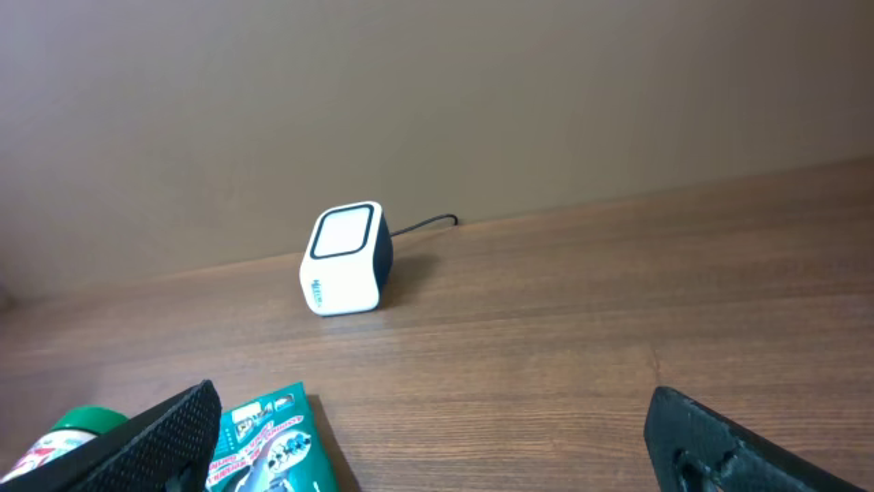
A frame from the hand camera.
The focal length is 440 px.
Input: If only the gripper can move, must it move right to line up with the small jar?
(A) No (B) Yes
Output: A
Input: For the white barcode scanner to end up at the small jar, does it shift right or left?
(A) right (B) left
Output: B
Input: Judging by the image, which way, down or up, should the white barcode scanner go to reach the small jar?
(A) down (B) up
Output: A
